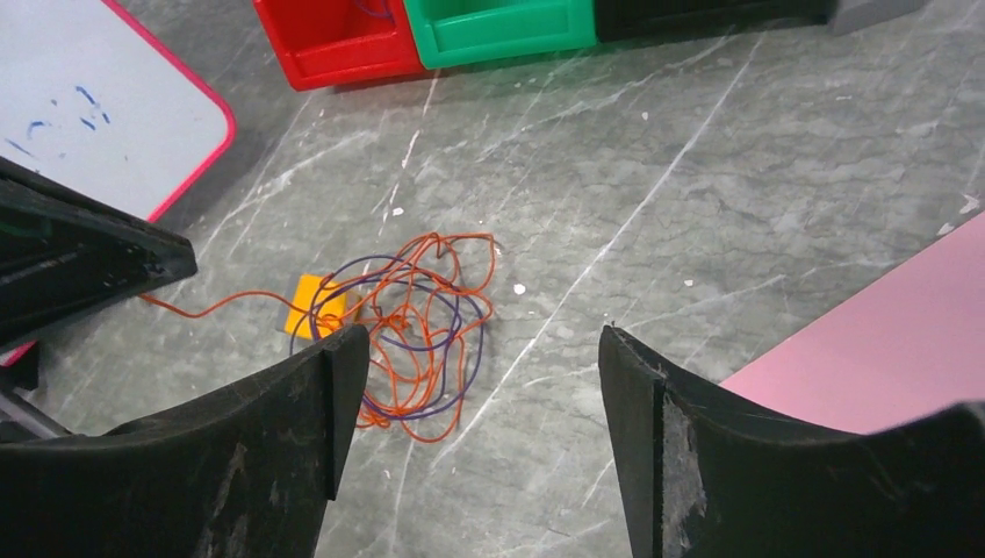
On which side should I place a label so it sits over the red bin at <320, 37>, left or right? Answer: left
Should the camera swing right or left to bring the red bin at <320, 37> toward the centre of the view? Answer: left
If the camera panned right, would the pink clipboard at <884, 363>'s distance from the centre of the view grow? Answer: no
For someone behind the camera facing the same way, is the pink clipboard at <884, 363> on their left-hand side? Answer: no
